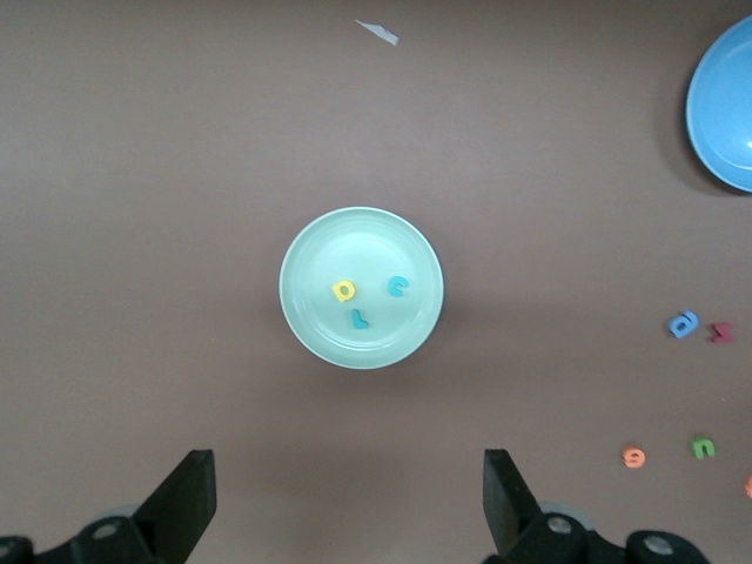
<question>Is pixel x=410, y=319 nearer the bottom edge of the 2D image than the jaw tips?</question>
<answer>No.</answer>
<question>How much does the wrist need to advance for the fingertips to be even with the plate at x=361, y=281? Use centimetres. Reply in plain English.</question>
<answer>40.8 centimeters more.</answer>
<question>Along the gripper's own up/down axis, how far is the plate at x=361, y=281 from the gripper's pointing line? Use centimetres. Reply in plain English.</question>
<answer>Roughly 3.4 centimeters up.</answer>
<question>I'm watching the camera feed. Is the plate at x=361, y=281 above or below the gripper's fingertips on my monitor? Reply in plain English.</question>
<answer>In the picture, the plate at x=361, y=281 is above the gripper's fingertips.</answer>
